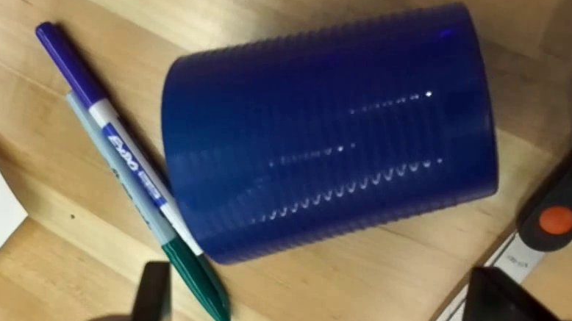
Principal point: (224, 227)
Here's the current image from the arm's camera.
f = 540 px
Prompt: What are the camera-frame x, y, z coordinates of the blue cup, in m? The axes are x right, y down, z forward.
Response: 0.031, -0.026, 0.155

